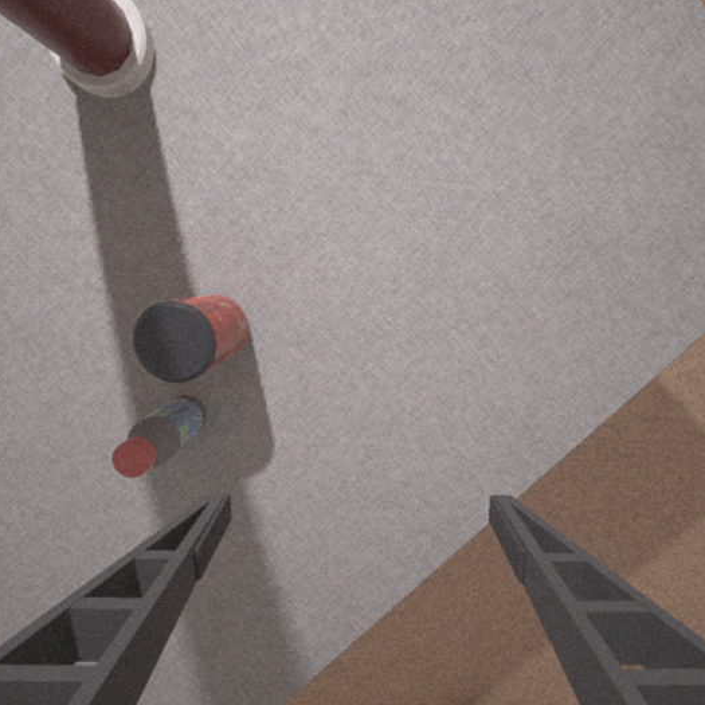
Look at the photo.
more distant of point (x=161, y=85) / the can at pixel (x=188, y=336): Point (x=161, y=85)
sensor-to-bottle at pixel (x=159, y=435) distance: 410 mm
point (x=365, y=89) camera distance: 460 mm
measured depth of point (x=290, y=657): 559 mm
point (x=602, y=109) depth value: 460 mm
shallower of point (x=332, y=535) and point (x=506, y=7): Point (x=506, y=7)
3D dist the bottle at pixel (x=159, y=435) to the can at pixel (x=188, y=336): 98 mm
